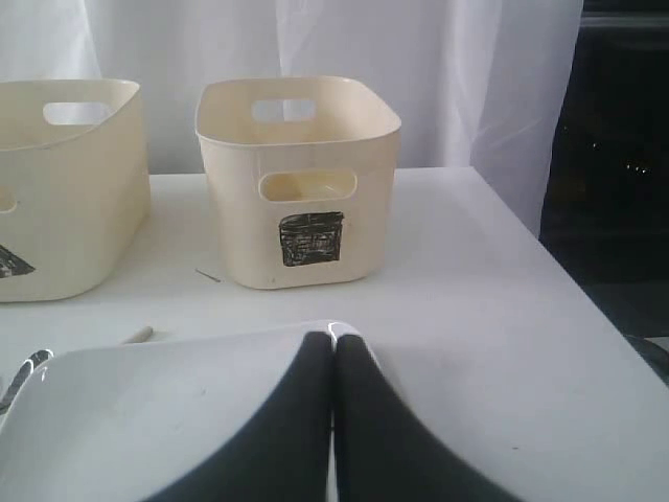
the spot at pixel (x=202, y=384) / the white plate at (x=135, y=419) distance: 0.048 meters
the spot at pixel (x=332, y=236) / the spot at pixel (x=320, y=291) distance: 0.057 meters
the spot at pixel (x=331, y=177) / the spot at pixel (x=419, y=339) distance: 0.213 meters
